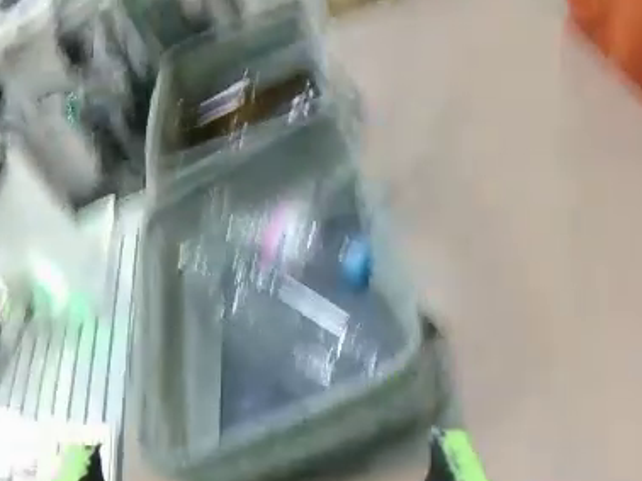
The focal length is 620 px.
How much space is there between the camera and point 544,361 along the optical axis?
438 millimetres

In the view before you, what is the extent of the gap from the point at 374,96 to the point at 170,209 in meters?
0.309

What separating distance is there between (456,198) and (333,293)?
6.13 inches

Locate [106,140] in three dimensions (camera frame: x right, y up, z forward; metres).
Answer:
(-0.934, 0.450, 2.539)

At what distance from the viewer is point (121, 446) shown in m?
0.671

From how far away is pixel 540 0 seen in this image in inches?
31.32

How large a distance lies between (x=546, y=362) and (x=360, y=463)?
159 millimetres

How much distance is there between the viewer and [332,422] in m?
0.369

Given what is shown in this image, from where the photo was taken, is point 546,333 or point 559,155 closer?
point 546,333

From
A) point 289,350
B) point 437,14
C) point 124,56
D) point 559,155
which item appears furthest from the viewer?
point 124,56

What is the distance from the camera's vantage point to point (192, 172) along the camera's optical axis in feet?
1.893

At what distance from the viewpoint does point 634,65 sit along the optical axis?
25.41 inches

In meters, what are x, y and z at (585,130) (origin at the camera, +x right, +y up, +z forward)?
(0.278, 0.117, 0.593)

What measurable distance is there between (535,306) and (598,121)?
0.808 feet

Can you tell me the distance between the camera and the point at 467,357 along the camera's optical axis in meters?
0.463

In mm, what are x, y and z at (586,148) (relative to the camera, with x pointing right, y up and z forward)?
(269, 94, 573)

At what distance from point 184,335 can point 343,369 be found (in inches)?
6.23

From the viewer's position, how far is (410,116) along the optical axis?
0.697 metres

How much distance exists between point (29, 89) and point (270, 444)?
2.349m

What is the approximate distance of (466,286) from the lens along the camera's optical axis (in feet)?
1.678

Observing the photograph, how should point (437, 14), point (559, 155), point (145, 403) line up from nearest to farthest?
point (145, 403)
point (559, 155)
point (437, 14)

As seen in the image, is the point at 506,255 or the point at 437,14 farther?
the point at 437,14

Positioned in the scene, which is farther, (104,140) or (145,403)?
(104,140)
